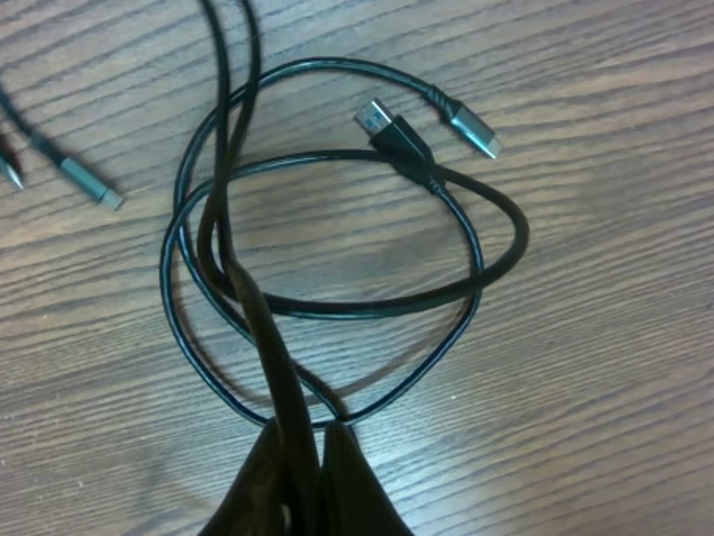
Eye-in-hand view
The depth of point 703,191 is 25.3 centimetres.
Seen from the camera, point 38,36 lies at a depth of 19.1 centimetres.
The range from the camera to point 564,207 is 24.5 centimetres.
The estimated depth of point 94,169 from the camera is 20.9 centimetres.
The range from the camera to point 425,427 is 26.9 centimetres.
